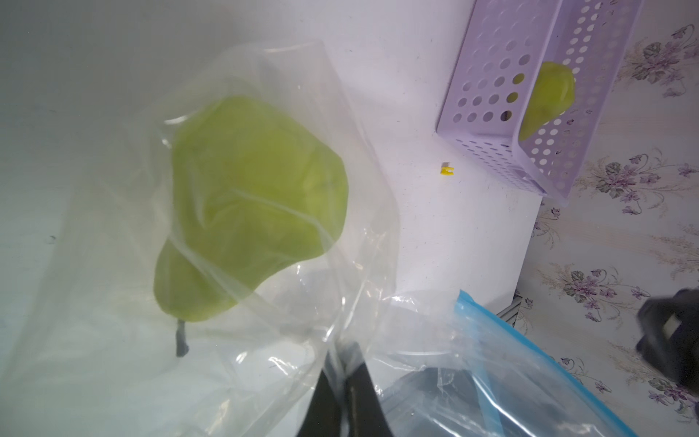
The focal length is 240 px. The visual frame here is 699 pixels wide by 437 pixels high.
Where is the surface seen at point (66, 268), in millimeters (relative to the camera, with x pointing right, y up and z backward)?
(-140, -25, -122)

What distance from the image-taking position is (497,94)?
0.705 feet

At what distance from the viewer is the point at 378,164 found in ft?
0.75

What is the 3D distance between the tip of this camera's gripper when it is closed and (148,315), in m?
0.13

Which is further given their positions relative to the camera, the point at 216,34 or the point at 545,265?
the point at 545,265

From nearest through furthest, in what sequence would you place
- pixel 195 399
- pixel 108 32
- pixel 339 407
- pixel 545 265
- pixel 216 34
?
1. pixel 339 407
2. pixel 108 32
3. pixel 216 34
4. pixel 195 399
5. pixel 545 265

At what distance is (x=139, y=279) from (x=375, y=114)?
198 mm

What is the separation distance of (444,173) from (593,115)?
10.19 inches

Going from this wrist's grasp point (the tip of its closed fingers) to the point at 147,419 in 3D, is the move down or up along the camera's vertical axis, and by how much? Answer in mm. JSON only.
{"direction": "down", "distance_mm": 78}

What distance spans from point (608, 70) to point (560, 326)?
54.7cm

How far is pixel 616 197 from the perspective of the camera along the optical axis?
520 mm

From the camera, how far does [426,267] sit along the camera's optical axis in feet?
1.08

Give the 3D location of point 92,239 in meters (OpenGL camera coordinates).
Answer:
(-0.130, -0.011, -0.125)

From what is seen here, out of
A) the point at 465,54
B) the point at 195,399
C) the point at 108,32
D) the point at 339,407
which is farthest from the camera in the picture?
the point at 465,54

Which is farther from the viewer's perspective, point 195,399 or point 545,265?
point 545,265

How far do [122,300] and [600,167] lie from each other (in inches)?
31.70

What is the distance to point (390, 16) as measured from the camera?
0.20 meters

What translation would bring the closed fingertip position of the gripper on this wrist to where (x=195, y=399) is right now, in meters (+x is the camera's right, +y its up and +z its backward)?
(-0.111, -0.077, -0.085)

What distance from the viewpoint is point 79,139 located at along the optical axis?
0.374 feet

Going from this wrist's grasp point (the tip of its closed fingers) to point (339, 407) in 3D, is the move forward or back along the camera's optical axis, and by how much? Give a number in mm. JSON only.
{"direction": "back", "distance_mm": 28}

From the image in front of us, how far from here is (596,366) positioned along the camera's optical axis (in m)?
0.56

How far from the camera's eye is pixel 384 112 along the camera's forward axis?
0.712ft

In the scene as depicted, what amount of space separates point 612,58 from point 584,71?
0.096ft

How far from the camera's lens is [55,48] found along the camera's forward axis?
104mm

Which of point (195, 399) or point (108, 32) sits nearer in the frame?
point (108, 32)

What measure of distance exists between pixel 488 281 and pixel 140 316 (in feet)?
1.73

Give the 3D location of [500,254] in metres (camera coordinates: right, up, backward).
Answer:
(0.305, -0.072, -0.482)
